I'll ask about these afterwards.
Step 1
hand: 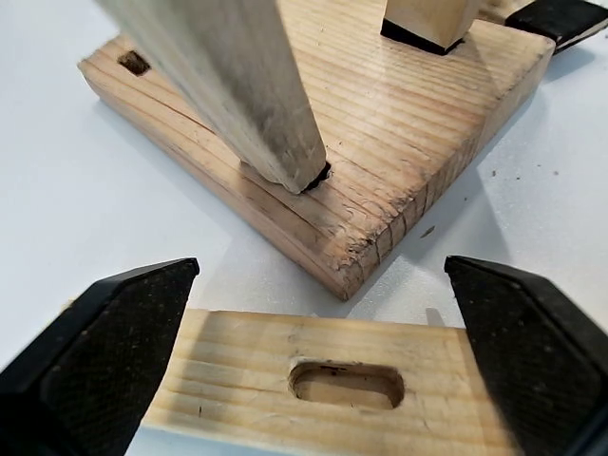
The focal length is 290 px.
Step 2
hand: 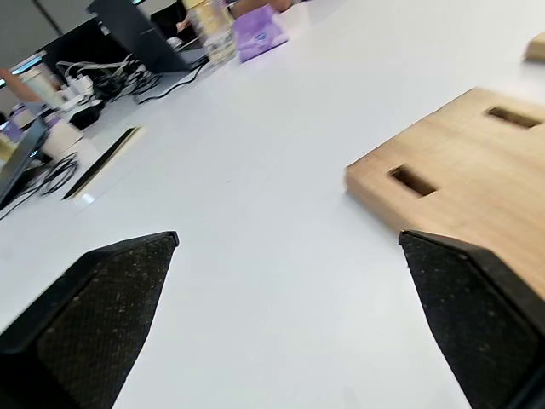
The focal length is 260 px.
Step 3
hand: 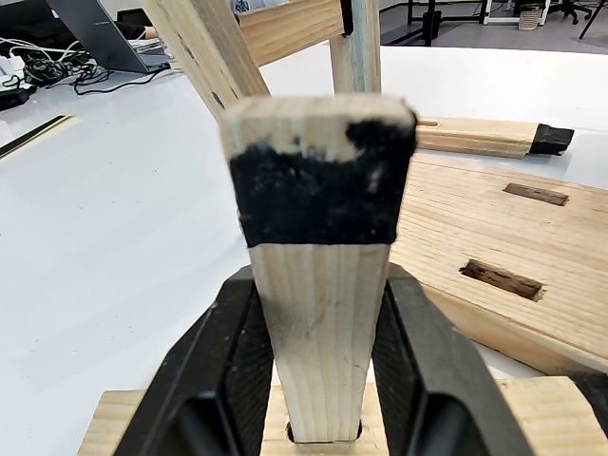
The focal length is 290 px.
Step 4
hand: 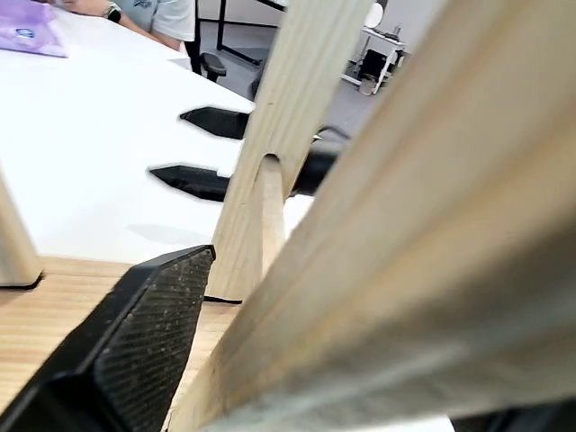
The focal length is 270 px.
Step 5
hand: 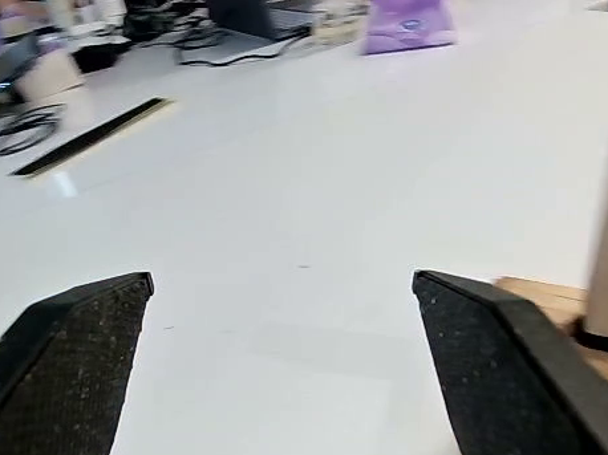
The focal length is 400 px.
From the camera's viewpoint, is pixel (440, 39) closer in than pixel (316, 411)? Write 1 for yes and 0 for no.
0
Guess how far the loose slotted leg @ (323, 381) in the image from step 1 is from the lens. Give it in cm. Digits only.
9.5
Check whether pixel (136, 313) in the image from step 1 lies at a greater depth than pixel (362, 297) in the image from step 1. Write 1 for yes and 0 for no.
0
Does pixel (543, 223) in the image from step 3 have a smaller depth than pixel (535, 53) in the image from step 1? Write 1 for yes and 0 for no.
0
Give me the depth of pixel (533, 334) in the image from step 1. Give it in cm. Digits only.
6.0
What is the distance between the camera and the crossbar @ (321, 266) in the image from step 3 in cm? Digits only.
6.2
